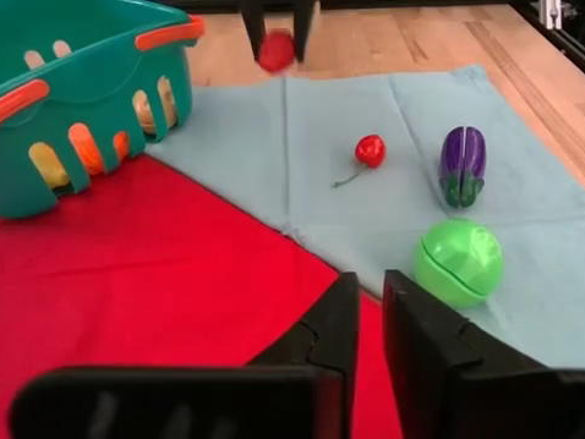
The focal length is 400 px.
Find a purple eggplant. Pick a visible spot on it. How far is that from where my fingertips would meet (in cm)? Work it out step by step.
Where the fingertips would meet: pixel (369, 292), depth: about 11.0 cm
Purple eggplant: pixel (464, 153), depth: about 28.8 cm
Forward = object depth - fingertip depth = 28.8 - 11.0 = 17.8 cm
Right of the fingertips: about 8.6 cm
Down from the fingertips: about -7.0 cm
Distance = sqrt(forward^2 + right^2 + down^2) = sqrt(17.8^2 + 8.6^2 + (-7.0)^2) = 21.0 cm
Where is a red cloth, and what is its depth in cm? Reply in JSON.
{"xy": [142, 278], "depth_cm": 24.1}
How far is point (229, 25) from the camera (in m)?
0.554
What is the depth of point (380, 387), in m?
0.190
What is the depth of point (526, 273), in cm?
24.3
